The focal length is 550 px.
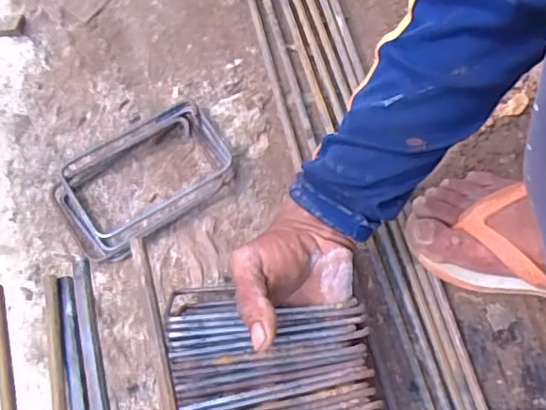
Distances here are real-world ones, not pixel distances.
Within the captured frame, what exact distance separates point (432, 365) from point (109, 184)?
0.34m

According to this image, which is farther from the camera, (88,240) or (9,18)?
(9,18)

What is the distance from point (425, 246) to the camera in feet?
1.54

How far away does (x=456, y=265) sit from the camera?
1.576ft

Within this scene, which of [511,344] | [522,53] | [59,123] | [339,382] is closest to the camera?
[522,53]

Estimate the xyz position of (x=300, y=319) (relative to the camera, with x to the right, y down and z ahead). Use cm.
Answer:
(2.0, 8.2, 39.7)

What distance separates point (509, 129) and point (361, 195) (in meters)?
0.26

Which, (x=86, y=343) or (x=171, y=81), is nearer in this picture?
(x=86, y=343)

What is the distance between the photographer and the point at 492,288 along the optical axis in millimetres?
484

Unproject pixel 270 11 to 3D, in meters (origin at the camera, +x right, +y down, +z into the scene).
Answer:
(-0.003, -0.209, 0.597)

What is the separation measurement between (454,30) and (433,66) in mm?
24

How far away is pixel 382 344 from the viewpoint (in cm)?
48.2

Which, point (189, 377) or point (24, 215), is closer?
point (189, 377)

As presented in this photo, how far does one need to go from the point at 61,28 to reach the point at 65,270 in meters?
0.27

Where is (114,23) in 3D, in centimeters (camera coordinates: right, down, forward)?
(-17.2, -19.8, 59.9)

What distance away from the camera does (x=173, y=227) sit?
0.52 m

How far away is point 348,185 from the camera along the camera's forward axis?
38.7 cm

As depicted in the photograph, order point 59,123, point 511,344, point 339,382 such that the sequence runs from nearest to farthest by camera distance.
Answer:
point 339,382, point 511,344, point 59,123

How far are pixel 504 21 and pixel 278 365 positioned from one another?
0.26 metres

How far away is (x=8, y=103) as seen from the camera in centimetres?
56.3

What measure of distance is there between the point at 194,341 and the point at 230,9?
0.38 metres

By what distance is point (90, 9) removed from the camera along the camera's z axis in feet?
1.99

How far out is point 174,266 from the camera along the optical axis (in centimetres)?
50.3
